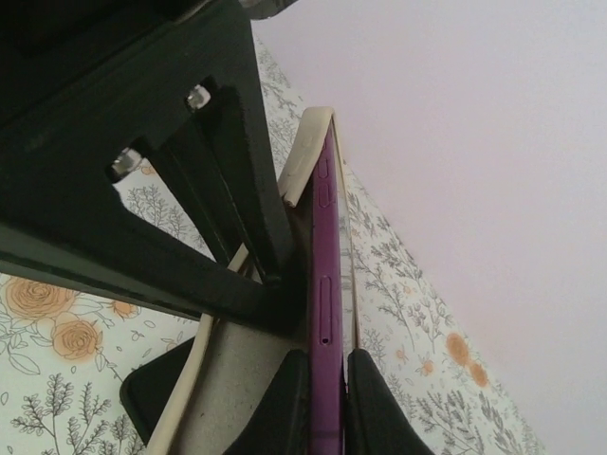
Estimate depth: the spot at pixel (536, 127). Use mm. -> The distance between the lens and the spot at pixel (536, 127) is 394 millimeters.
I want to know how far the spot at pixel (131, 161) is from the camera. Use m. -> Seen from the camera, the spot at pixel (131, 161) lies at a depth of 0.069 meters.
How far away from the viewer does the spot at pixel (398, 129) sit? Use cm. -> The depth of the spot at pixel (398, 129) is 49.8 centimeters.
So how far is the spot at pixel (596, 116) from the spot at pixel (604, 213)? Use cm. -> A straight line from the spot at pixel (596, 116) to the spot at pixel (604, 213) would be 9.3 centimeters long.
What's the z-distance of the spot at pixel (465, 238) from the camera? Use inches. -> The spot at pixel (465, 238) lies at roughly 18.9 inches from the camera.
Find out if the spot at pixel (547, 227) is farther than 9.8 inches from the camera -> yes
